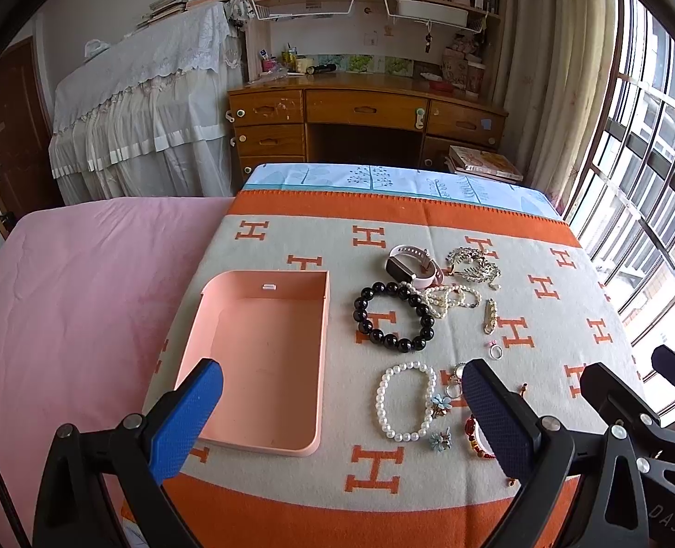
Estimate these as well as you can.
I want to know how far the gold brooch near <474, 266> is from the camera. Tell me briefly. Its depth is about 36.1 cm.
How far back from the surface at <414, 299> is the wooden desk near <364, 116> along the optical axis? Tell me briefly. 70.3 cm, approximately.
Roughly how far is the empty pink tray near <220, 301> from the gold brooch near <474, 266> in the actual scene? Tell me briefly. Just about 32.9 cm.
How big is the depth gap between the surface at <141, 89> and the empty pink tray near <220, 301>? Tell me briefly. by 60.8 cm
